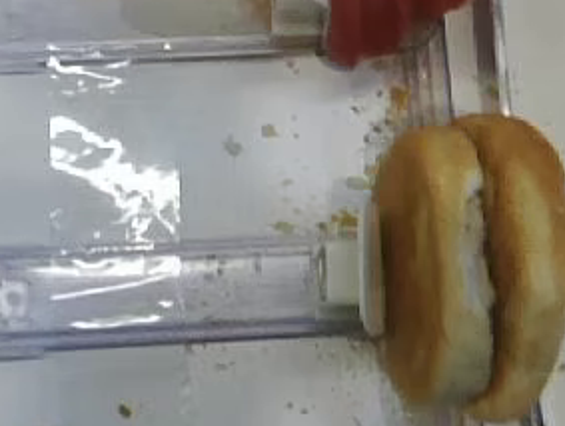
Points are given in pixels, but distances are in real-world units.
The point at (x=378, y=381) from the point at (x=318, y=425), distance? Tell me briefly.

Around 1.0 inches, point to point.

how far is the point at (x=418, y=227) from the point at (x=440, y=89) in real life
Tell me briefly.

Around 3.8 inches.

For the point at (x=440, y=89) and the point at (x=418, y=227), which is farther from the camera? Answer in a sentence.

My answer is the point at (x=440, y=89).

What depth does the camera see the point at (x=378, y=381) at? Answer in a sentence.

The point at (x=378, y=381) sits about 13.5 inches away.

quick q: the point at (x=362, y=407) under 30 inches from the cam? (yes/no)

Yes.

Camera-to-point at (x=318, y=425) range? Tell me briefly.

Maybe 13.3 inches.

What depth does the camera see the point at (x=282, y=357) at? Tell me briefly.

13.5 inches, roughly.

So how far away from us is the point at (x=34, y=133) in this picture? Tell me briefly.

13.8 inches, roughly.

